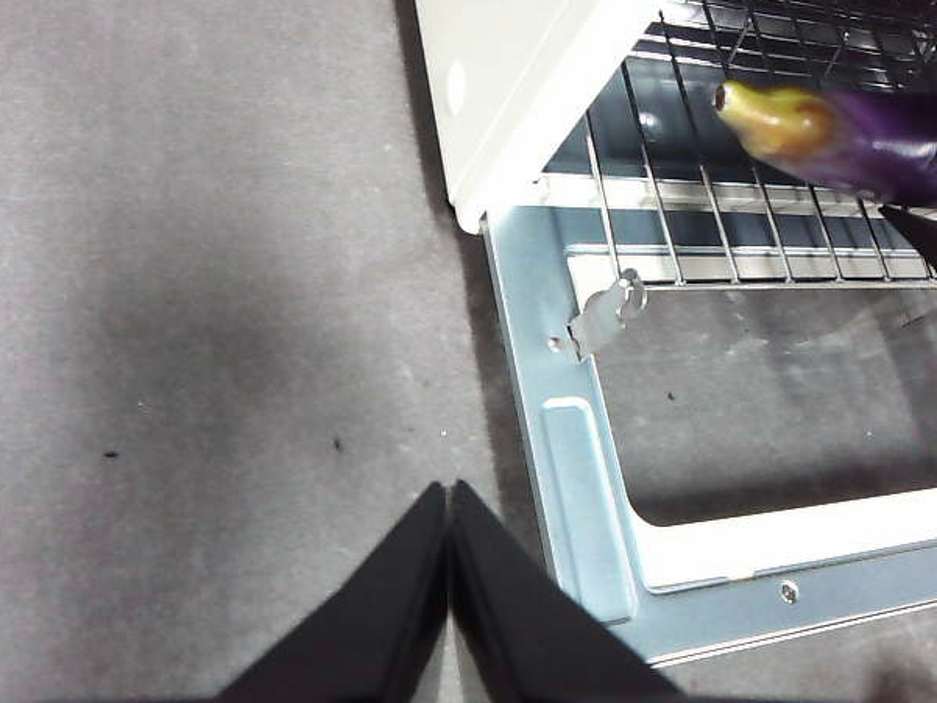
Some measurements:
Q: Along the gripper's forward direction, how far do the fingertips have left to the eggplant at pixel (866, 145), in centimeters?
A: About 17.3 centimeters.
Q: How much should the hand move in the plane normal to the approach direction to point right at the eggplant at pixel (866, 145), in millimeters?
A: 157 millimeters to the right, 42 millimeters up.
